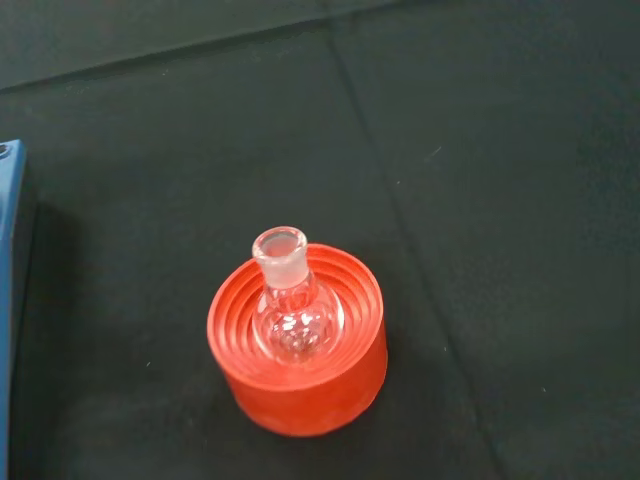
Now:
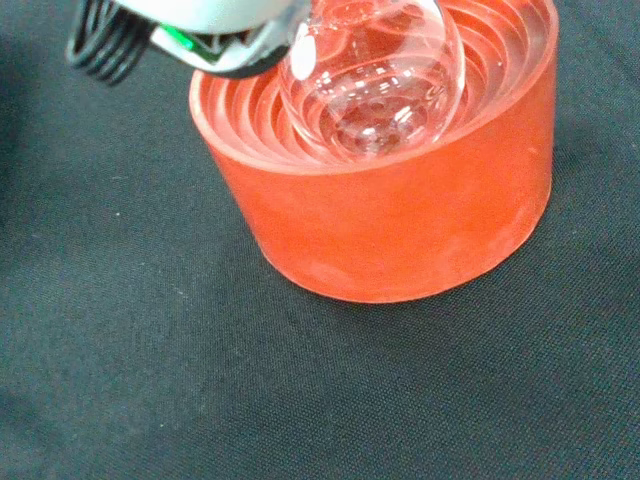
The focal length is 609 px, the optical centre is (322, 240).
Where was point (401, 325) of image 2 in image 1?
[307, 447]
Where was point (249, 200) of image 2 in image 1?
[235, 386]
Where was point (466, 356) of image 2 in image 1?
[336, 466]
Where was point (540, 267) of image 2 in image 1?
[376, 419]
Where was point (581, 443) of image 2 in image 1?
out of view
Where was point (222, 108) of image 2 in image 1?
[223, 335]
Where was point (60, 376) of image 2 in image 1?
[125, 467]
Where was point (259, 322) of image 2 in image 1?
[234, 441]
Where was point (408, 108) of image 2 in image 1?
[315, 341]
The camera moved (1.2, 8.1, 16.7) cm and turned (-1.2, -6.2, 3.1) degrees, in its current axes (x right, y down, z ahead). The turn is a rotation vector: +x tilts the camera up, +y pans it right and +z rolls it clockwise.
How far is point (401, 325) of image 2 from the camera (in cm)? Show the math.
Match in image 1: (307, 447)
Lens distortion: small
With the camera's turn undone = (307, 447) rotated by (1.2, 6.2, -3.1) degrees = (384, 432)
Parallax in y = 432 - 325 = 107 px
Pixels from centre = 432 - 240 = 192 px
Depth = (focal length × move down - pixels from centre × move ahead) / parallax = (609 × 8.1 - 192 × 16.7) / 107 = (4932.9 - 3206.4) / 107 = 1726.5 / 107 = 16.1 cm
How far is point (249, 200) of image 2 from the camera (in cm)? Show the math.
Match in image 1: (235, 386)
Lens distortion: small
With the camera's turn undone = (235, 386) rotated by (1.2, 6.2, -3.1) degrees = (309, 374)
Parallax in y = 374 - 200 = 174 px
Pixels from centre = 374 - 240 = 134 px
Depth = (focal length × move down - pixels from centre × move ahead) / parallax = (609 × 8.1 - 134 × 16.7) / 174 = (4932.9 - 2237.8) / 174 = 2695.1 / 174 = 15.5 cm
